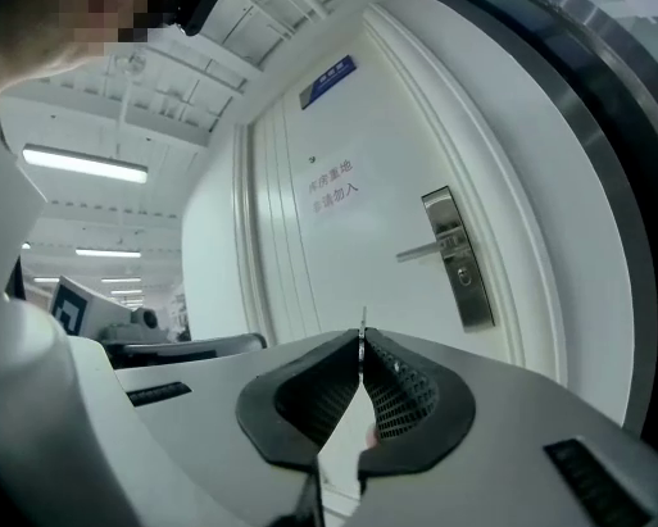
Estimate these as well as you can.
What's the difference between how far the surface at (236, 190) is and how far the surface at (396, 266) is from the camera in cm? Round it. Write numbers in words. forty-one centimetres
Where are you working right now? Indoors, in front of a closed white door.
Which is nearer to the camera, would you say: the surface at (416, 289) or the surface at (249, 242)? the surface at (416, 289)
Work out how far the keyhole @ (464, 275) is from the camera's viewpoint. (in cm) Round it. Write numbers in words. thirty-six centimetres
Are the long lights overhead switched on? Yes, they are lit.
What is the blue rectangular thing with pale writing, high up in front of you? It is a small sign.
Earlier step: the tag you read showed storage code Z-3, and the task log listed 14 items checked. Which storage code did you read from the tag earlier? The storage code on the tag was Z-3.
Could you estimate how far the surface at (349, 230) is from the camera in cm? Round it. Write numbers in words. fifty-five centimetres
